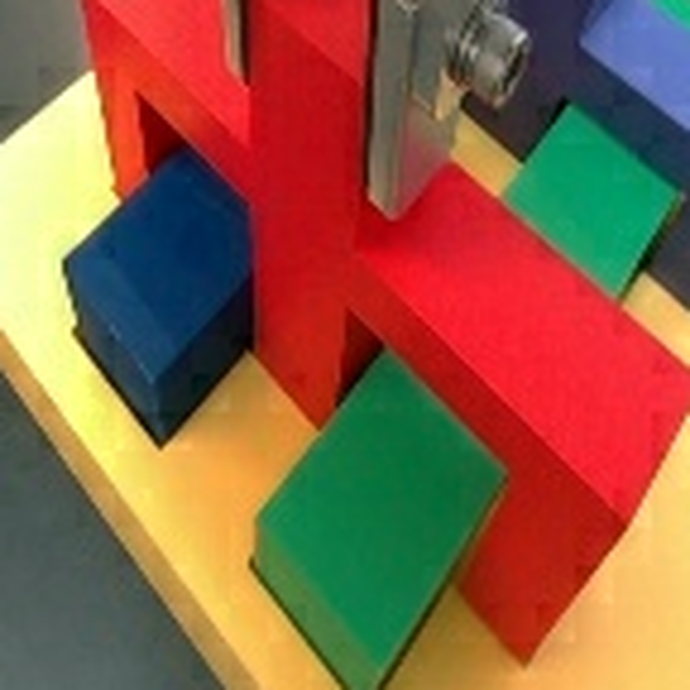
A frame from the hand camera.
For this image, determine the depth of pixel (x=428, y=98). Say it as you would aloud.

four inches

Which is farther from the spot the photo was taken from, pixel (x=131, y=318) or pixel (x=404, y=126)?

pixel (x=131, y=318)

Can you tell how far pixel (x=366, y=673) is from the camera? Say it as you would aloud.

seven inches

